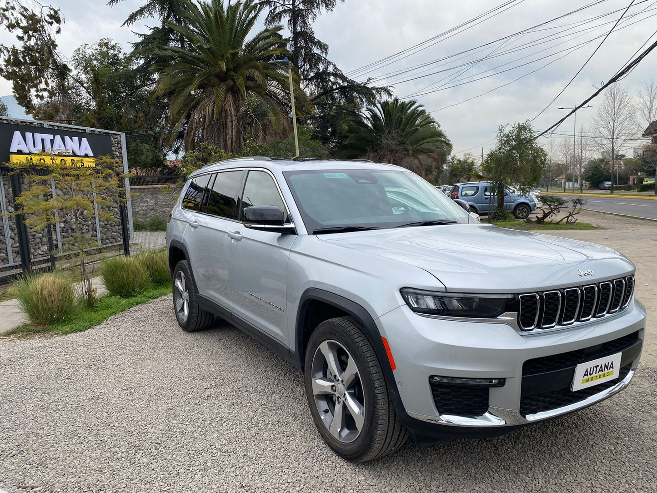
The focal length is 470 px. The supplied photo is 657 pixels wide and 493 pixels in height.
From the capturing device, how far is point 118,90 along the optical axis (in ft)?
101

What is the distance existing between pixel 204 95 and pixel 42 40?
12227 millimetres

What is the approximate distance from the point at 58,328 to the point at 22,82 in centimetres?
2754

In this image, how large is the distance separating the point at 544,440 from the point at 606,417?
1.99ft

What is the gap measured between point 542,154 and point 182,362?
17.2 m

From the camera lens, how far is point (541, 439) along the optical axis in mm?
2988

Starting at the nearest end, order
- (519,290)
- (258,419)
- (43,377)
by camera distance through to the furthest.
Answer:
1. (519,290)
2. (258,419)
3. (43,377)

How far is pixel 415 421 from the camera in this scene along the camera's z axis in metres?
2.31

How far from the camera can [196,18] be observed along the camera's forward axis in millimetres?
20391

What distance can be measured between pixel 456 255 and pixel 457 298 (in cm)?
38

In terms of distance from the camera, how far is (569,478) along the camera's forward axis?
2.59 m

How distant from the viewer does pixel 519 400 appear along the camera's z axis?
2.25m

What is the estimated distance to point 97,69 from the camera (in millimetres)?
33094

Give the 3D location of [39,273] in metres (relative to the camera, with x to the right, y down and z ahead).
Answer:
(-4.71, 0.44, 7.63)

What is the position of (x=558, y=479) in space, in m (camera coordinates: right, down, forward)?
(1.27, 1.29, 2.59)

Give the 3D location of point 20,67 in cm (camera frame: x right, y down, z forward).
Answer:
(-1760, -1021, 2672)

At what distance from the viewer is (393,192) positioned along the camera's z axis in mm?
3930

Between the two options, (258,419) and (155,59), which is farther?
(155,59)

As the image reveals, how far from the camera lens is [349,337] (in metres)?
2.56

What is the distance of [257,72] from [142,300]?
15949mm

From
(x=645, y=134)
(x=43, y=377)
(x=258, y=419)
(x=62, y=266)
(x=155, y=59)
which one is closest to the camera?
(x=258, y=419)

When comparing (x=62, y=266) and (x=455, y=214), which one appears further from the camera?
(x=62, y=266)

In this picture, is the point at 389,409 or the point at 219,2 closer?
the point at 389,409
